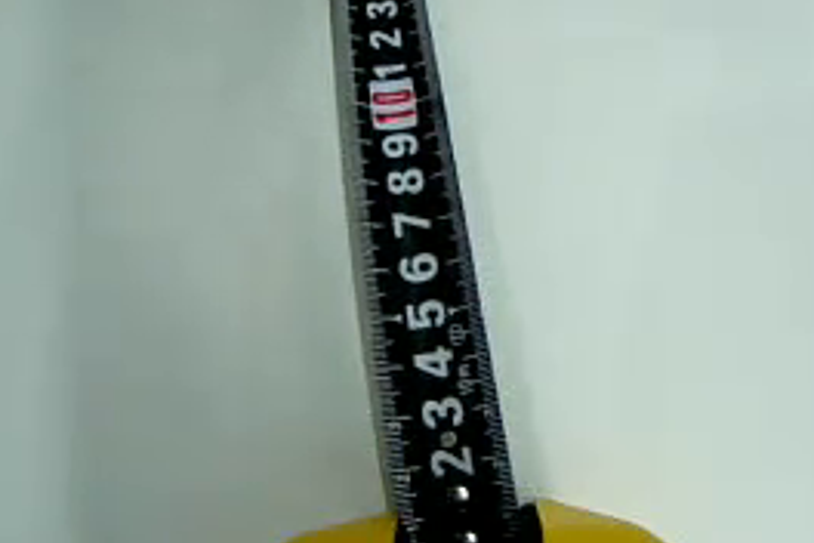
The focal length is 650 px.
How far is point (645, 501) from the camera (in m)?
0.126
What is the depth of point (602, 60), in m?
0.165
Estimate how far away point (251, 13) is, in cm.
17.9
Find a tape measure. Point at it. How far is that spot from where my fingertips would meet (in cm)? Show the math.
Where the fingertips would meet: at (494, 506), depth: about 12.5 cm
Tape measure: at (436, 399), depth: about 12.2 cm
Forward = object depth - fingertip depth = 12.2 - 12.5 = -0.3 cm
Right of the fingertips: about -1.2 cm
Down from the fingertips: about -2.5 cm
Straight-line distance = sqrt(forward^2 + right^2 + down^2) = sqrt((-0.3)^2 + (-1.2)^2 + (-2.5)^2) = 2.8 cm
